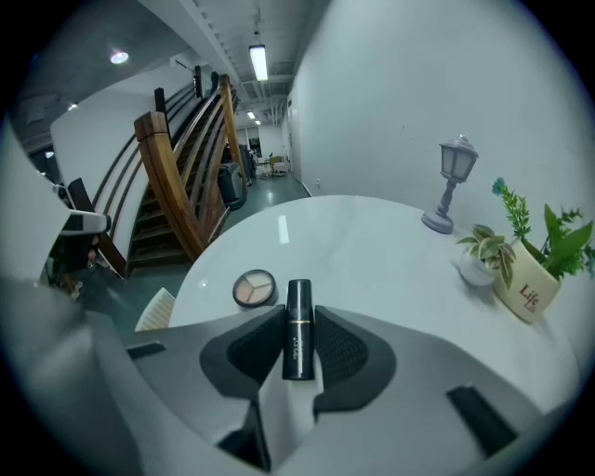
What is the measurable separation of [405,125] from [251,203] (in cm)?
242.5

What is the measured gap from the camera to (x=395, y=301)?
0.134 m

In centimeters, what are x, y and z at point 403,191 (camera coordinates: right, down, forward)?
(39.7, -18.9, 47.4)

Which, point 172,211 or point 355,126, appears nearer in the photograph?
point 355,126

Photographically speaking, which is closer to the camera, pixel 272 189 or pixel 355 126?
pixel 355 126

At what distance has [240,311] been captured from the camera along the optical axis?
0.453 ft

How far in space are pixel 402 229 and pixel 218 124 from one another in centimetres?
257.3

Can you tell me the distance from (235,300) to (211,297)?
5.0cm

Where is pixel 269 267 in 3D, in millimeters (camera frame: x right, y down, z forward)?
(-46, 39, 189)

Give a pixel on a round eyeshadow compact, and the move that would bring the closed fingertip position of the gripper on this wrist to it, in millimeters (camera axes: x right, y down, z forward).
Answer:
[253, 287], offset (-46, 0, 37)

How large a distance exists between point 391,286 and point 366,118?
2.635 ft

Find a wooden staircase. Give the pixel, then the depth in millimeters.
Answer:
[178,178], 753 millimeters

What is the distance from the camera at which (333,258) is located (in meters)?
0.194

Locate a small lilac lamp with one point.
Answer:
[452, 181]

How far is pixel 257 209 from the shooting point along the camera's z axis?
7.068ft

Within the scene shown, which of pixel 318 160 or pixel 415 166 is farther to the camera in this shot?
pixel 318 160

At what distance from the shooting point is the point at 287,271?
0.182m

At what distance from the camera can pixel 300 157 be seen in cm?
250.0

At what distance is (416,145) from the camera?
34.8 cm

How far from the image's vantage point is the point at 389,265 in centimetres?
17.6

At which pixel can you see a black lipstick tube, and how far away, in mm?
[297,339], 101 mm
